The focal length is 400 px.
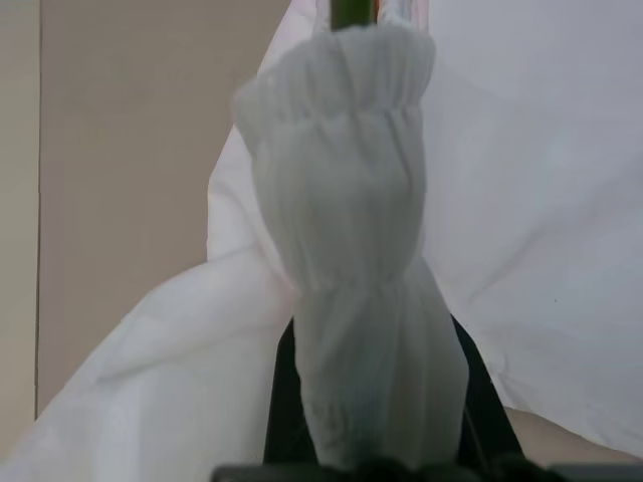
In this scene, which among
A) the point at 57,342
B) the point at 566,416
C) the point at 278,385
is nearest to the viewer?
the point at 278,385

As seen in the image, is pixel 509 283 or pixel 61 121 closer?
pixel 509 283

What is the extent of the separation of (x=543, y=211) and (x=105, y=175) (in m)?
0.234

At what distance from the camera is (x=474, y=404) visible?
0.212ft

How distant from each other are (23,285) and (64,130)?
104 mm

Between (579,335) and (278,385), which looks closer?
(278,385)

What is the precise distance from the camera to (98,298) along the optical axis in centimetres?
20.8

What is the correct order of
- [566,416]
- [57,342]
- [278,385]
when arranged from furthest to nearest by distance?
[57,342] > [566,416] > [278,385]

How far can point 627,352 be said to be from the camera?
0.491ft

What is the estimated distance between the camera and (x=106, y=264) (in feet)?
0.700

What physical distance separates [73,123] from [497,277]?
268 millimetres

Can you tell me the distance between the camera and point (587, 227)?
6.66 inches

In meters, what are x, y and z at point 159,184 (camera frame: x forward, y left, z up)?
(0.223, 0.090, 0.032)

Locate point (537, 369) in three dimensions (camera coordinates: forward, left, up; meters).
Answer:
(0.153, -0.084, -0.050)

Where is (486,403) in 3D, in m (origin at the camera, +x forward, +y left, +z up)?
(0.065, -0.027, -0.027)

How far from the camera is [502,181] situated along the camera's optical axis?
18.1 centimetres

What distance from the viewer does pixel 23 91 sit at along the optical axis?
27.9cm

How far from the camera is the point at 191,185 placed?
218 millimetres

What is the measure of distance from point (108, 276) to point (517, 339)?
0.200 meters

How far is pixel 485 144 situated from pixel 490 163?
0.011 meters

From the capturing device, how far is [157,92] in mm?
249

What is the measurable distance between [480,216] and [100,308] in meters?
0.192

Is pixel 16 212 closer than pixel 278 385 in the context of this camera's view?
No
